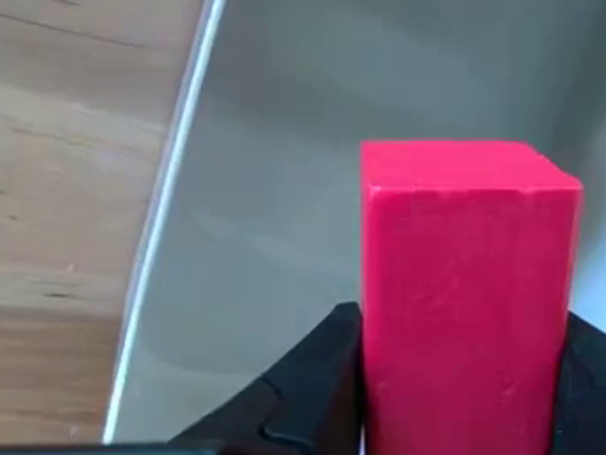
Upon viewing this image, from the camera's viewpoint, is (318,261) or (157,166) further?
(318,261)

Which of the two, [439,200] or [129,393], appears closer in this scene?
[439,200]

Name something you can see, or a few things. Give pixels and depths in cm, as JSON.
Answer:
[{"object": "red block", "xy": [469, 307], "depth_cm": 8.0}]

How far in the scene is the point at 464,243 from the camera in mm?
77

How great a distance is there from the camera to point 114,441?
198 millimetres

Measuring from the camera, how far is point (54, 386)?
0.18 meters

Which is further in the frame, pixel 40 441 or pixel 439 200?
pixel 40 441

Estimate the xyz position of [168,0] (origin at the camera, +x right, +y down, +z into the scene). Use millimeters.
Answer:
(-34, -58, 156)

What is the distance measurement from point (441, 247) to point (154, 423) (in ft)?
0.49

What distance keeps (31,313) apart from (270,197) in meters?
0.07

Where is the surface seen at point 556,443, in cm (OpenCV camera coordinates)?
(3.8, 3.2, 8.1)

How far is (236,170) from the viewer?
174mm

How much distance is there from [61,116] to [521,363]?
0.427 ft

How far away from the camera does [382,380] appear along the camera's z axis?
3.33 inches

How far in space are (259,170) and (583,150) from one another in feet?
0.37

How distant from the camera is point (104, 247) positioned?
0.17m

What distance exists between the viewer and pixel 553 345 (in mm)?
80

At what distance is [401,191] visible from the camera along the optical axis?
76mm
